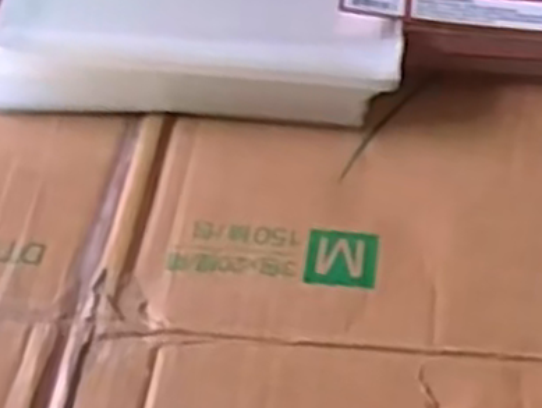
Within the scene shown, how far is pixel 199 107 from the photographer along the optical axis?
55.3 cm

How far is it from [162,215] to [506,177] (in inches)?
6.94

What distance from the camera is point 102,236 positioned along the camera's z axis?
0.51 m

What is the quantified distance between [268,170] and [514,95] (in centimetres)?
14.3

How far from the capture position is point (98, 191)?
0.53 metres

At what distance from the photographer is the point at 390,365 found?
446 millimetres

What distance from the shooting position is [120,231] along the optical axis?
1.673ft

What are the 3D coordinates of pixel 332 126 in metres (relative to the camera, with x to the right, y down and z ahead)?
(0.033, -0.042, 0.548)

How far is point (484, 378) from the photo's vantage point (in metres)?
0.44

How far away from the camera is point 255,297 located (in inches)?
18.71

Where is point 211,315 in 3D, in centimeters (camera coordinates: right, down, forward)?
(-2.7, 5.1, 46.9)

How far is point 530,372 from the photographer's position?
438 mm

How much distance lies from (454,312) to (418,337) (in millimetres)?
22

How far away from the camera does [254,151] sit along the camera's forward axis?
1.779ft

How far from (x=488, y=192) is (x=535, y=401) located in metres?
0.12

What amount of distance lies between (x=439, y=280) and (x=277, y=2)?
0.20m

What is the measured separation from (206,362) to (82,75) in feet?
0.56

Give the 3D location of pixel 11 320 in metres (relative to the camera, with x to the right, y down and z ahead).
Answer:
(-0.117, 0.053, 0.476)
